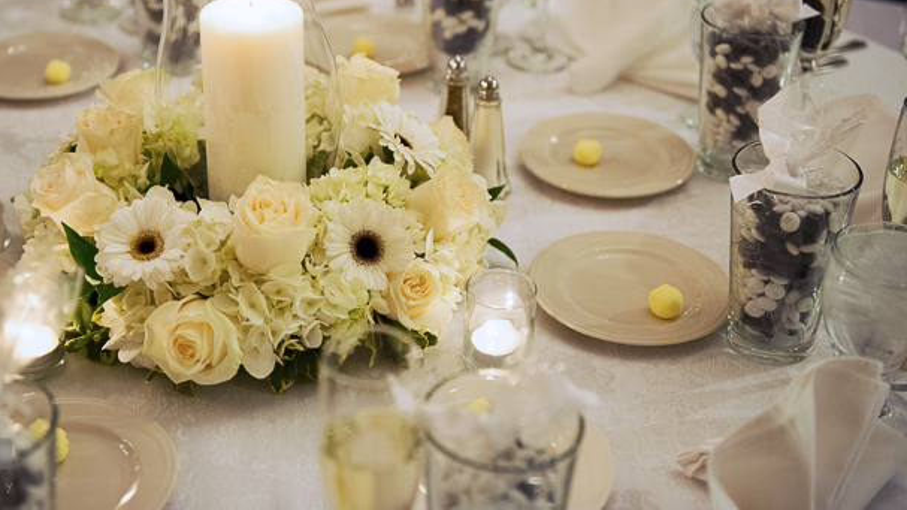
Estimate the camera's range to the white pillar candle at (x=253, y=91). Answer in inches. about 40 inches
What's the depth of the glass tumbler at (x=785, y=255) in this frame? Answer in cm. about 102 centimetres
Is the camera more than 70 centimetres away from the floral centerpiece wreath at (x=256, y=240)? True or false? true
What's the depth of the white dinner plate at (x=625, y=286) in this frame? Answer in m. about 1.13 metres
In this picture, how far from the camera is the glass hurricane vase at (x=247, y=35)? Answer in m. about 1.01 metres
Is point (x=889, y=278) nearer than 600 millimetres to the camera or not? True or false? false
